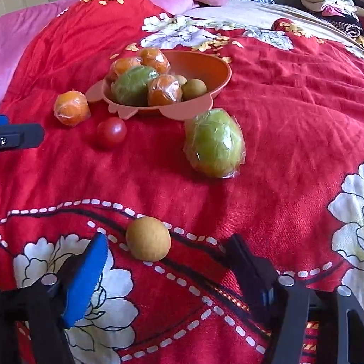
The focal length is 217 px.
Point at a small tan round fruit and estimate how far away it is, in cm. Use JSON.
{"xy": [148, 238], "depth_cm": 11.5}
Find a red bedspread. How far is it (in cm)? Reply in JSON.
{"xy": [293, 119], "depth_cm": 16.2}
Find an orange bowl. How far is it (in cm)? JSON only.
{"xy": [216, 68], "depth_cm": 22.1}
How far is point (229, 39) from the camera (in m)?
0.304
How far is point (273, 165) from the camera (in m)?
0.141
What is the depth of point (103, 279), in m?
0.115
